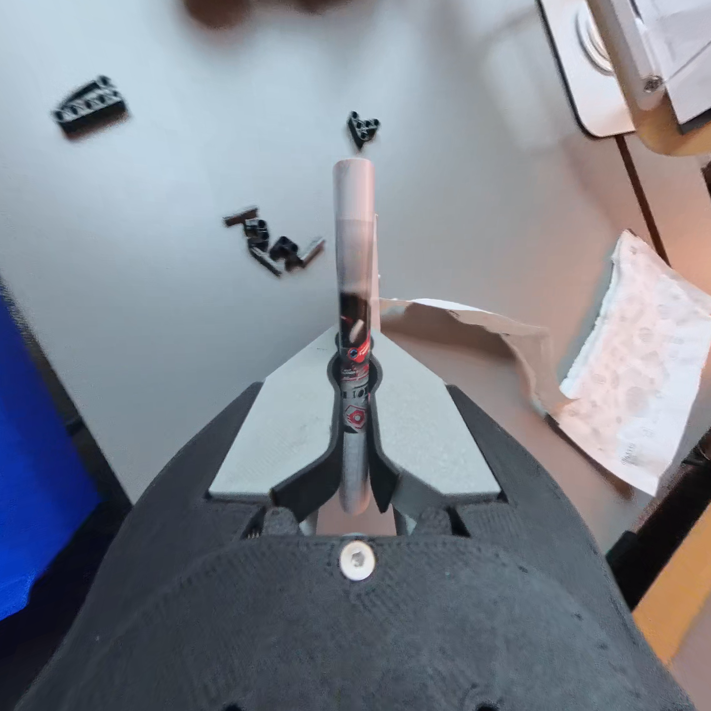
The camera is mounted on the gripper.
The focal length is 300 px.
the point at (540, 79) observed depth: 0.320 metres
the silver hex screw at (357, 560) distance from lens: 0.052 metres
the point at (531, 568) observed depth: 0.050 metres
